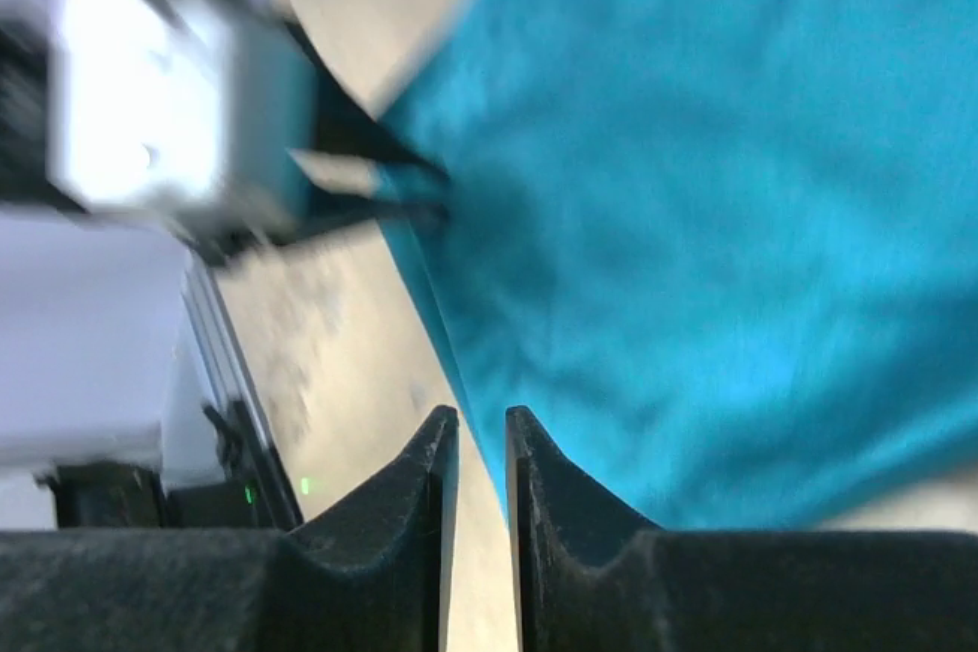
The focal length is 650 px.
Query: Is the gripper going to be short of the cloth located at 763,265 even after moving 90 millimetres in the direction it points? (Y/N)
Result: N
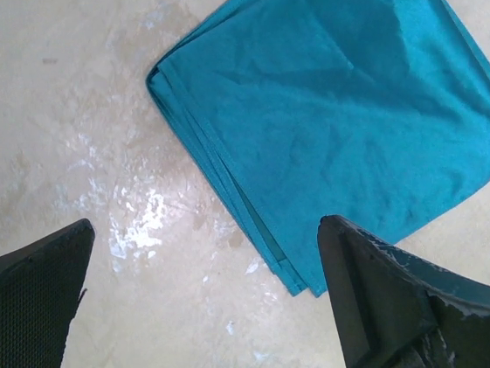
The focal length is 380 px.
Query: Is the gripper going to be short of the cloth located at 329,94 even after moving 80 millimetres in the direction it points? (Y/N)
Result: Y
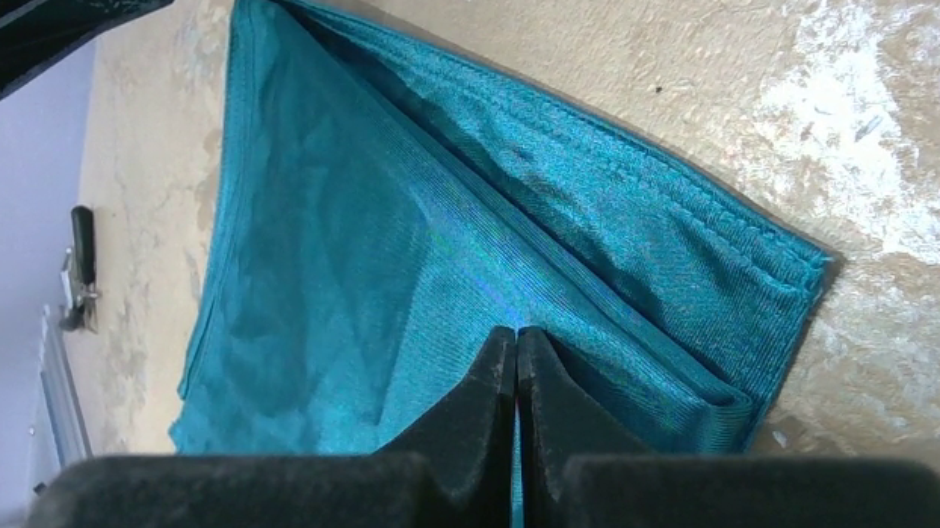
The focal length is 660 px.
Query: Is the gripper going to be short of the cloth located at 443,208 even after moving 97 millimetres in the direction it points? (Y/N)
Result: N
